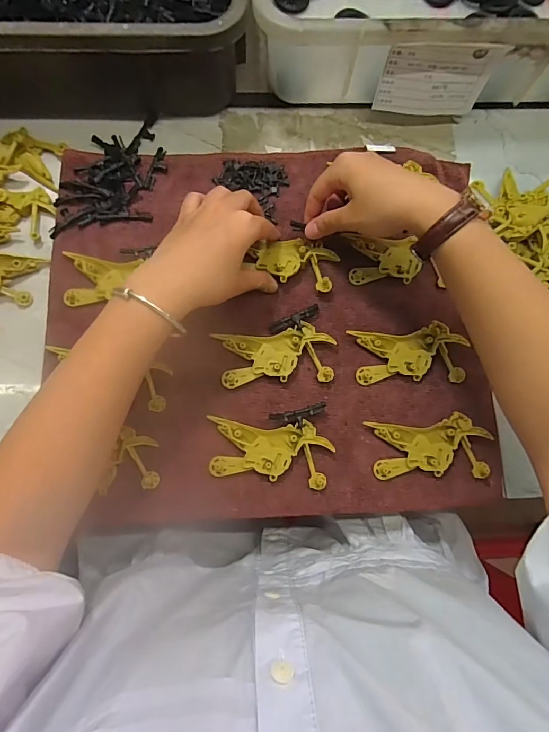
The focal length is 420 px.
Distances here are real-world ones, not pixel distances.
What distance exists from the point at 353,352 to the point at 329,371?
0.030 m

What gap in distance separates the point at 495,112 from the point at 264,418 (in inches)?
15.90

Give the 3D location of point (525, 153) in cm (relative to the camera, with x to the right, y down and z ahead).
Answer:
(26.5, -22.4, 43.0)

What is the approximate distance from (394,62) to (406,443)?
34.1 centimetres

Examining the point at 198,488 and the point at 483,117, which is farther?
the point at 483,117

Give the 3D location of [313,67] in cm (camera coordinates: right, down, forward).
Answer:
(3.8, -28.8, 39.2)

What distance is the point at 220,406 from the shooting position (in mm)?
361

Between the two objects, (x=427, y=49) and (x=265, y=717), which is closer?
(x=265, y=717)

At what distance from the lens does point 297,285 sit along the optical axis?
380 millimetres

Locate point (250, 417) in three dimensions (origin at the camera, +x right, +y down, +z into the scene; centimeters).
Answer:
(-2.1, 4.5, 36.1)

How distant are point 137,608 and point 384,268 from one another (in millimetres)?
337

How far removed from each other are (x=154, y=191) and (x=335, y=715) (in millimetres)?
406

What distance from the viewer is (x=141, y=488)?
0.342 metres

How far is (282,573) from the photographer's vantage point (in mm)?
342

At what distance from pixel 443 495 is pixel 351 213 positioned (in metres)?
0.247

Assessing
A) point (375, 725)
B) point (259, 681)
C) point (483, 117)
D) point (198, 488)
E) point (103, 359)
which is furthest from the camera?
point (483, 117)

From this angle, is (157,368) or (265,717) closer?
(265,717)

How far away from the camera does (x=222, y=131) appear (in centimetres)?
41.8

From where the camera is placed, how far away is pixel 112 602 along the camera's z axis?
276 mm

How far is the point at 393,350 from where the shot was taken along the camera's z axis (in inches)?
14.59

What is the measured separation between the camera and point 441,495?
13.96 inches

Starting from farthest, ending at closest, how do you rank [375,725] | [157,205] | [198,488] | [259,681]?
[157,205], [198,488], [259,681], [375,725]

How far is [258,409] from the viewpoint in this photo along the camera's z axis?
36.2 centimetres
